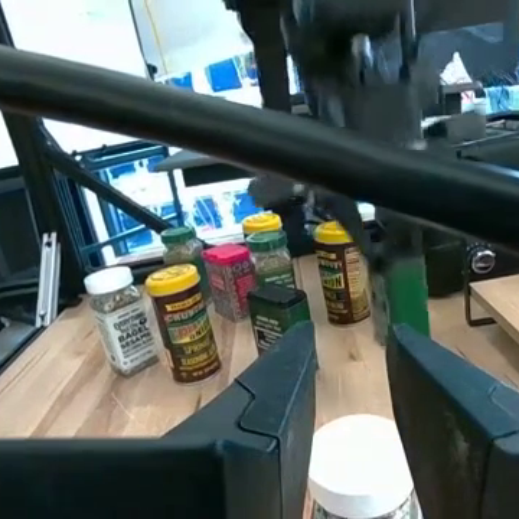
If a crop box centered on the green-lidded spice jar at column 267, row 244 were slid until it was centered on the white-lidded jar at column 361, row 483, would it slide right or left? Return JSON.
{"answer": "right"}
Would it be a mistake to describe the white-lidded jar at column 361, row 483 as being to the left of the green-lidded spice jar at column 267, row 244 in this photo? Return JSON.
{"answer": "yes"}
A rangefinder aimed at the green-lidded spice jar at column 267, row 244 accidentally measured the white-lidded jar at column 361, row 483 instead. Is the resulting reading for the green-lidded spice jar at column 267, row 244 too high or too low? Return JSON.
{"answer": "too low"}
Suppose a depth-based mist overlay is applied to the picture. Which of the green-lidded spice jar at column 267, row 244 or the white-lidded jar at column 361, row 483 would be hidden more by the mist? Return JSON.
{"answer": "the green-lidded spice jar"}
